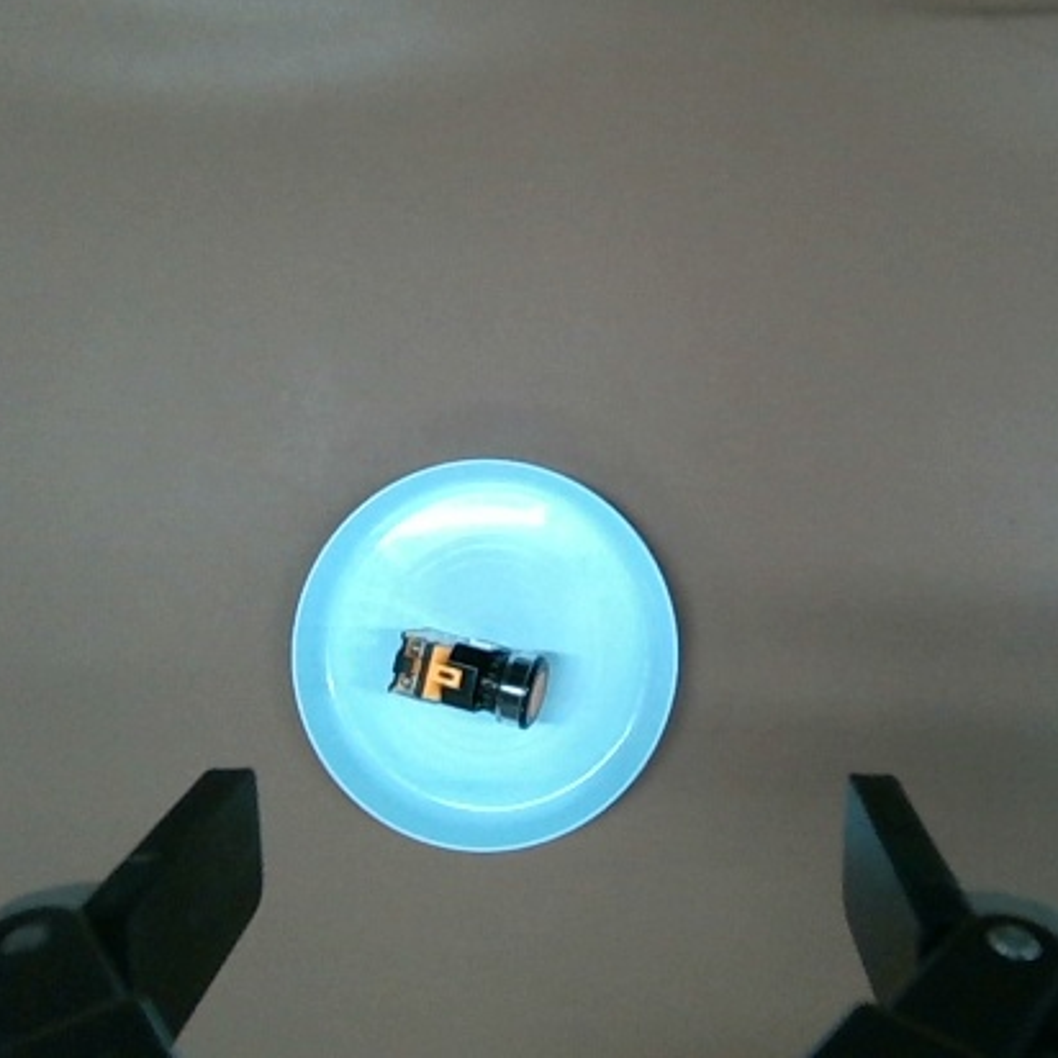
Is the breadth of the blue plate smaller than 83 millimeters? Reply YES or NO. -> NO
